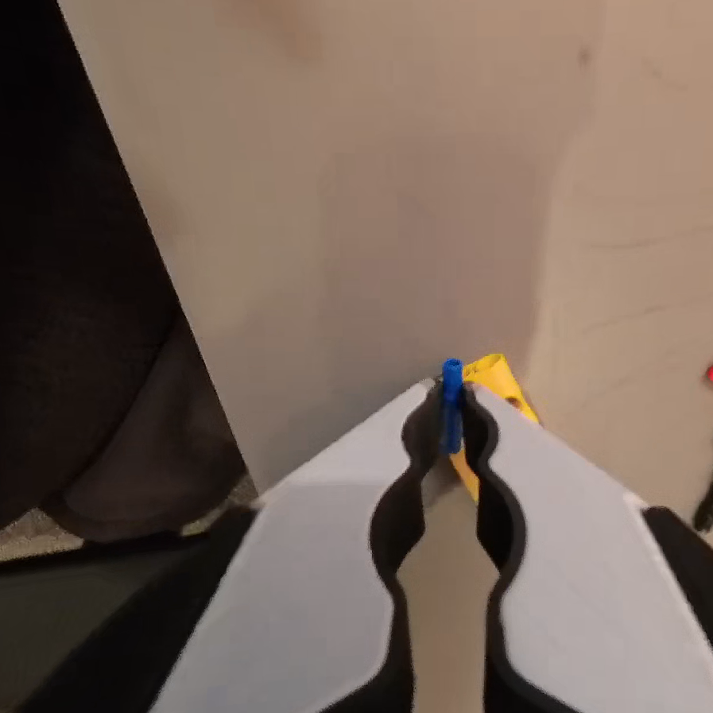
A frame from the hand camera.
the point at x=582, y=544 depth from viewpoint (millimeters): 82
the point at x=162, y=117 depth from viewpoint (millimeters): 145
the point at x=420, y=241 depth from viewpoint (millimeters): 148
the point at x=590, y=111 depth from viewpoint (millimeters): 133
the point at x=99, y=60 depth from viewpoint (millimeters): 143
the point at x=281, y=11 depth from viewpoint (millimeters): 135
